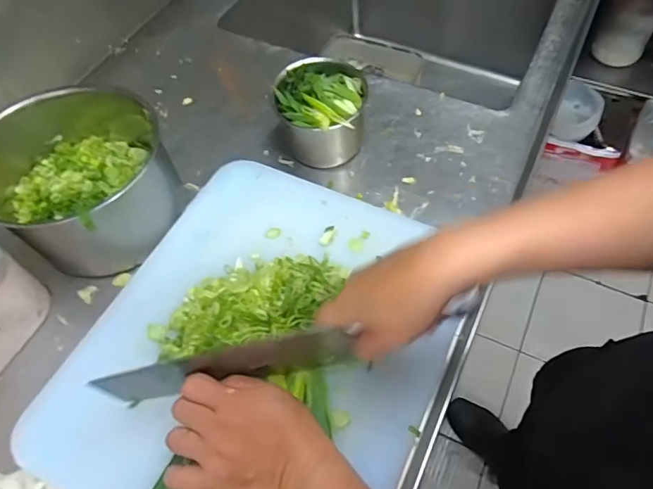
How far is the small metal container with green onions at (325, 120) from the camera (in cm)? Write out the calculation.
Edges: (320, 57), (320, 170)
Physical span ≈ 14.9 cm
Apparent span = 170 - 57 = 113 px
Focal length ≈ 480 px
Distance = focal length · physical span / apparent span = 480 · 14.9 / 113 = 63.3 cm
